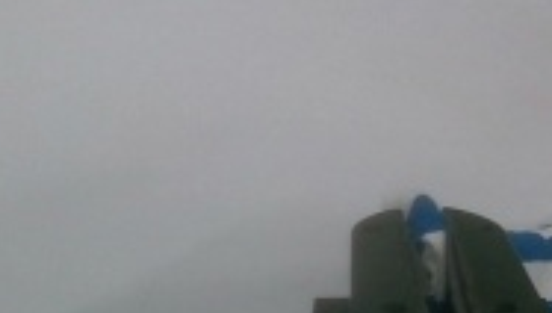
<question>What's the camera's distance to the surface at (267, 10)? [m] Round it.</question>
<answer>Roughly 0.29 meters from the viewpoint.</answer>
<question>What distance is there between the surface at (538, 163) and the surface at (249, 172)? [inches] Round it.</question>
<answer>Around 5 inches.</answer>
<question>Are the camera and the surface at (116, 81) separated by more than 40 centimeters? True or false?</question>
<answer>False.</answer>
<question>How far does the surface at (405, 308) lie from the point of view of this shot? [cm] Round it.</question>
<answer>It's 8 centimeters away.</answer>
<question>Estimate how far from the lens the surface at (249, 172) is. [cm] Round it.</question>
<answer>Looks like 22 centimeters.</answer>
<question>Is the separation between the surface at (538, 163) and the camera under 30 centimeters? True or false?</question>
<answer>True.</answer>
